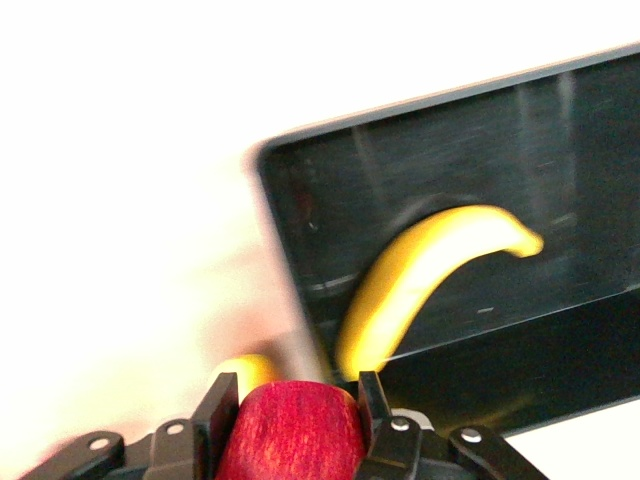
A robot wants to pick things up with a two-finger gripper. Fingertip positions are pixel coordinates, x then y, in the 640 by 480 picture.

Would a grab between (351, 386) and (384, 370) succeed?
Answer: No

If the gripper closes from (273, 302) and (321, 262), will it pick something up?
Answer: Yes

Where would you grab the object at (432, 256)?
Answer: [[277, 290], [314, 268]]

